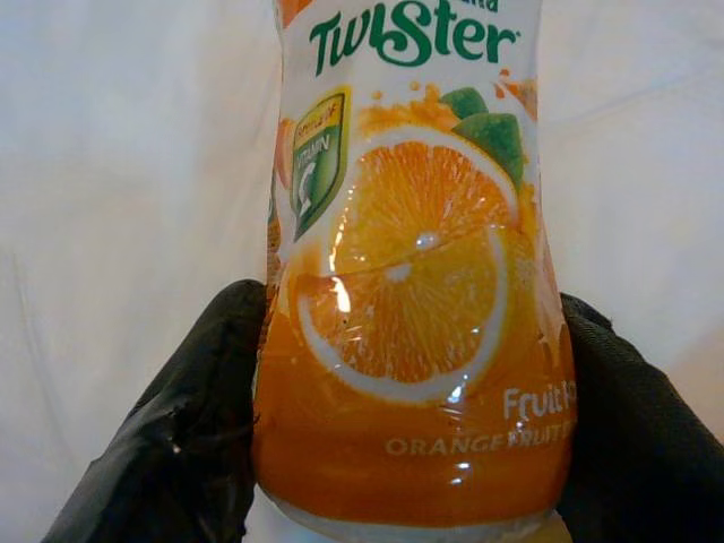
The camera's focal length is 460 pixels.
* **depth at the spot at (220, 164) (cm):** 12.7
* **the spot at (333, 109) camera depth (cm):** 7.0
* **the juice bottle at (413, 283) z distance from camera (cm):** 6.2
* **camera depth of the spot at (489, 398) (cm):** 6.0
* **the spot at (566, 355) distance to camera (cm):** 6.7
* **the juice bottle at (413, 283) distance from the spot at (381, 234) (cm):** 0.8
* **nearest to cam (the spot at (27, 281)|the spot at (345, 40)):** spot at (345, 40)
